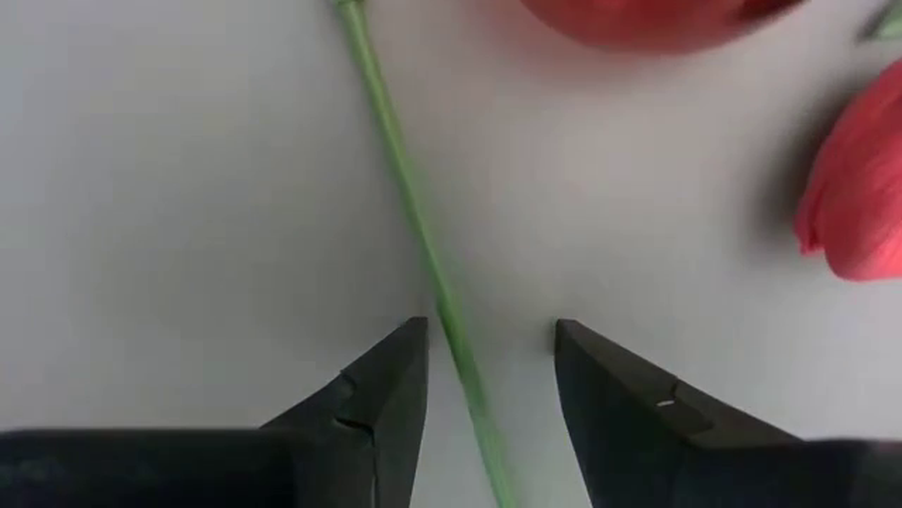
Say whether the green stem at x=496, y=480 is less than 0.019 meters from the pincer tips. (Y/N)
N
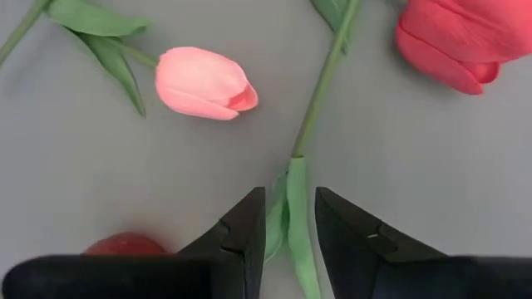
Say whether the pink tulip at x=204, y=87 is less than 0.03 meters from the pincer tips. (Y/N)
N
